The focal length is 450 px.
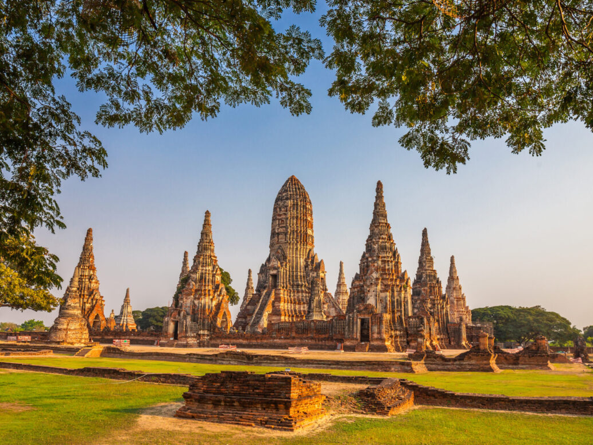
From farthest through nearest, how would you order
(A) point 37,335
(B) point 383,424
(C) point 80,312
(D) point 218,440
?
1. (A) point 37,335
2. (C) point 80,312
3. (B) point 383,424
4. (D) point 218,440

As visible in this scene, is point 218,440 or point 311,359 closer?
point 218,440

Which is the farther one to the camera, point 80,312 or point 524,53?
point 80,312

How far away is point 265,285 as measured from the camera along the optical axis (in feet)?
151

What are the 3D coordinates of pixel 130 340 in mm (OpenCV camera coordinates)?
(-15484, 10988, 42440)

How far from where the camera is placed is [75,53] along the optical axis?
7.23 m

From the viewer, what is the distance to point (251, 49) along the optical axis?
623 cm

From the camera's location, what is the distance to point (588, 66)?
6.38 meters

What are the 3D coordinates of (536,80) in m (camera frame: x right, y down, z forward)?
(3.60, -2.13, 6.84)

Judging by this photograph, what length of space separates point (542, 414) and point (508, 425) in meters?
1.59

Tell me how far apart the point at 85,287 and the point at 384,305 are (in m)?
31.6

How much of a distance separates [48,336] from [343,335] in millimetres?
22749

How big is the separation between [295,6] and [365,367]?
1464 cm

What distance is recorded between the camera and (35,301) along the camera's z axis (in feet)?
117

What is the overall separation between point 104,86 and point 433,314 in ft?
127

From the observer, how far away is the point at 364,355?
83.5 feet

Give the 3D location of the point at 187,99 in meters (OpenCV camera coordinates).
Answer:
(-1.83, -2.06, 7.62)

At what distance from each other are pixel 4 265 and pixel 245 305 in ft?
71.1

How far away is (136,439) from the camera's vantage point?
6921mm

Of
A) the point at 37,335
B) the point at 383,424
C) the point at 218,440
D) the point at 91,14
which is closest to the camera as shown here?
the point at 91,14

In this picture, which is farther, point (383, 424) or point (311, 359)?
point (311, 359)

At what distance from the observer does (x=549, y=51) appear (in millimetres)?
6429

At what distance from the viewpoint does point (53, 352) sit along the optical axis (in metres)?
27.1
